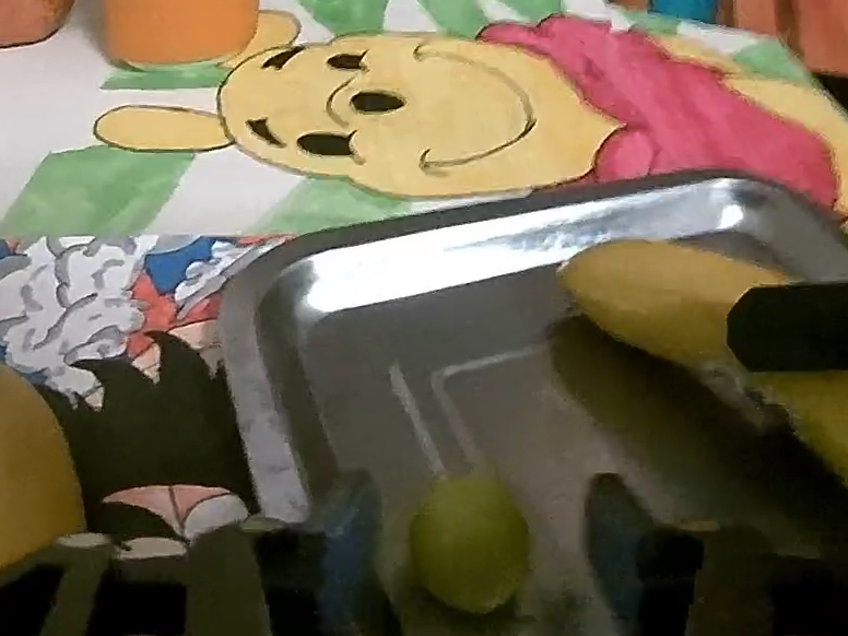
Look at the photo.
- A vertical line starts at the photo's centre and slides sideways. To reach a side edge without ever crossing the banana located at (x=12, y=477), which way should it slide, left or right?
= right
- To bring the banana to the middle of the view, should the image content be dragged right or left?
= right
